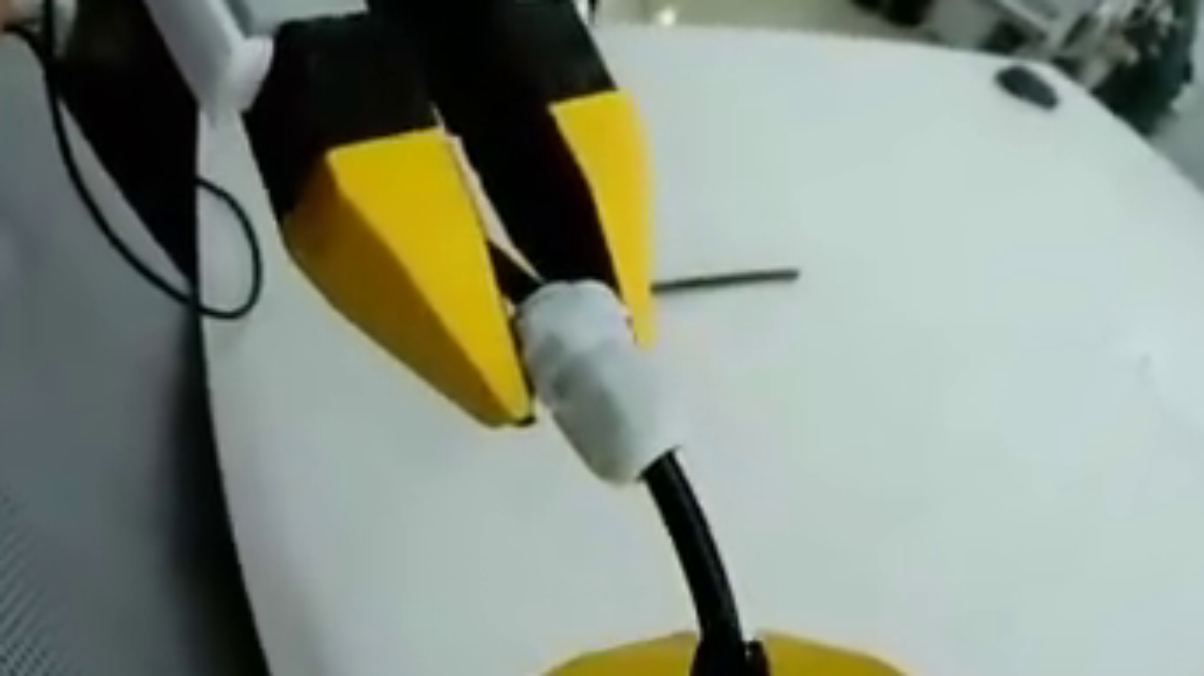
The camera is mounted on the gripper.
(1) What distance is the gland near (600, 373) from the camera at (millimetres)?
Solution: In camera coordinates, the gland near (600, 373) has a depth of 112 mm.
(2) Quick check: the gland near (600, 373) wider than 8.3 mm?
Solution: yes
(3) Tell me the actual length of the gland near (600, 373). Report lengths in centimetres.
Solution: The physical length of the gland near (600, 373) comes to roughly 3.3 cm.
